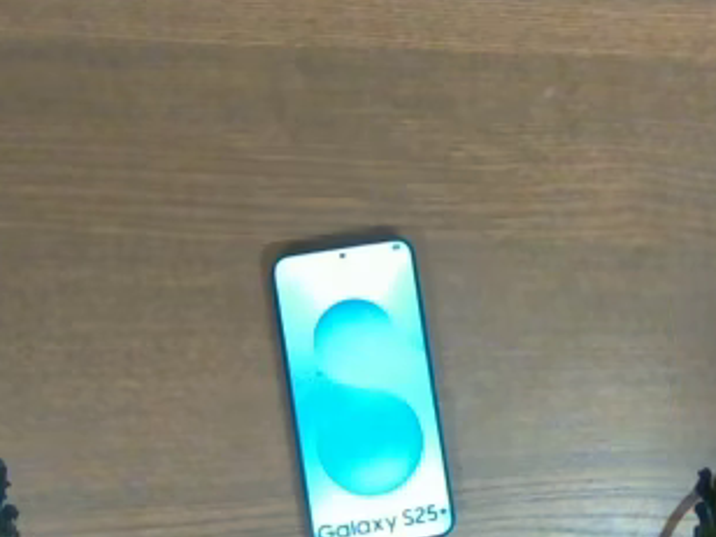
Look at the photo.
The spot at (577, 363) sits 41.6 cm from the camera.
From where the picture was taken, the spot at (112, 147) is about 39.2 cm away.
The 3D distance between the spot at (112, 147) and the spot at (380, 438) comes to 20.5 cm.
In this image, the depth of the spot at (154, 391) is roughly 39.2 cm.
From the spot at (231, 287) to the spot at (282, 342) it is 4.0 cm.
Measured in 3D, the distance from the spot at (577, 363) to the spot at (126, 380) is 24.1 cm.
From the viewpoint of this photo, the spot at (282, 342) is 39.5 cm away.
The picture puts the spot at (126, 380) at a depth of 39.1 cm.
